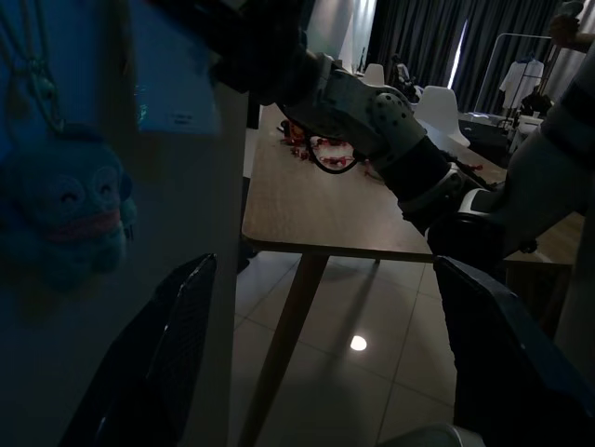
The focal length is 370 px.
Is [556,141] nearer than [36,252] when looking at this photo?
No

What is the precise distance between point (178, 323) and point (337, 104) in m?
0.28

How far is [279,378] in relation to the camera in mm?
758

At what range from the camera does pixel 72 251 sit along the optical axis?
0.22 metres

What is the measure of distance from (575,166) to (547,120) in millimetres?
46

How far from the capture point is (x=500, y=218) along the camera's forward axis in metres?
0.32

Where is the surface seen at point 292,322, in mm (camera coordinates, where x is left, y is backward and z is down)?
(11, -702, 186)

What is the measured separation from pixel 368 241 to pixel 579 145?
1.041 feet

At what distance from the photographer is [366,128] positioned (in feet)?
1.10

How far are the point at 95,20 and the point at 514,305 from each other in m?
0.29

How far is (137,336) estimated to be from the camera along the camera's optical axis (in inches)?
2.79

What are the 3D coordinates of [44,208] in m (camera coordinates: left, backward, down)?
(0.145, -0.209, -0.010)

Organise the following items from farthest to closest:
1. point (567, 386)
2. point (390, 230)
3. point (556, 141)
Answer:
1. point (390, 230)
2. point (556, 141)
3. point (567, 386)

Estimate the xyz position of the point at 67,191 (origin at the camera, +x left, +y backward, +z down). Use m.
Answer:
(0.134, -0.211, -0.019)

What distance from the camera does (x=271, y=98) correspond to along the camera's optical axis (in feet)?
1.00

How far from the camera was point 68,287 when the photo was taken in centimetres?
23.4

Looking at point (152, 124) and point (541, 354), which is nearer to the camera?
point (541, 354)

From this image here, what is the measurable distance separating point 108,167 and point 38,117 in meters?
0.05

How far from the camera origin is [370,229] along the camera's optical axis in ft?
1.99

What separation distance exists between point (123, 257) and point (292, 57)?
197mm

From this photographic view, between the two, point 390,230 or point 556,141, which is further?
point 390,230

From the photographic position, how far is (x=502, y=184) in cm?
33.7

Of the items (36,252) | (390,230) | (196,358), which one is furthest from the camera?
(390,230)
